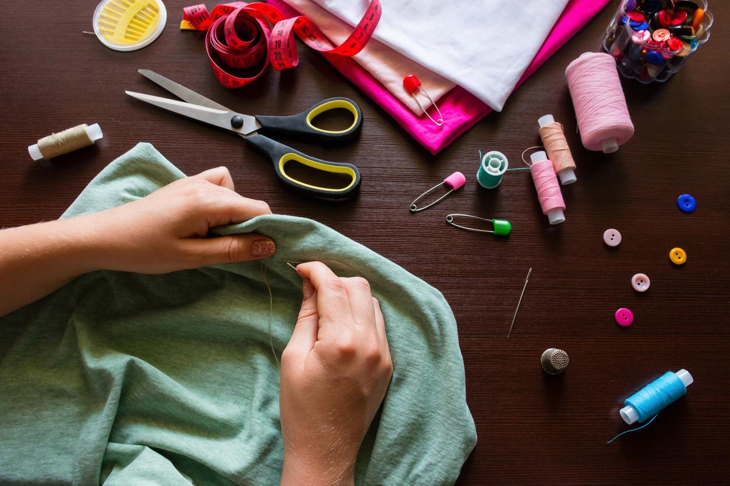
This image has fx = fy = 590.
Length of the large pink thread spool at 599,102 (longest side) in cm? A rough figure will do.
Answer:
Along its longest axis, the large pink thread spool at 599,102 measures 8 cm.
Length of the sewing needle at 520,302 (longest side) in cm? A rough figure will do.
Answer:
Along its longest axis, the sewing needle at 520,302 measures 6 cm.
Length of the blue thread spool at 655,396 (longest side) in cm? A rough figure will do.
Answer:
Along its longest axis, the blue thread spool at 655,396 measures 6 cm.
Length of the scissors at 272,126 (longest side) in cm? A rough figure will do.
Answer:
Along its longest axis, the scissors at 272,126 measures 20 cm.
Length of the beige thread spool at 65,141 (longest side) in cm? A rough figure will do.
Answer:
Along its longest axis, the beige thread spool at 65,141 measures 6 cm.
Width of the large pink thread spool at 599,102 greater than 7 cm? (yes/no)
Answer:
no
the blue thread spool at 655,396, width
Report lengths in cm. A rough figure will do.
Answer:
The width across the blue thread spool at 655,396 works out to 2 cm.
Could you tell me how far apart the beige thread spool at 65,141 and the sewing needle at 520,302 really are in cm? A rough figure will do.
Answer:
The Euclidean distance from the beige thread spool at 65,141 to the sewing needle at 520,302 measures 38 cm.
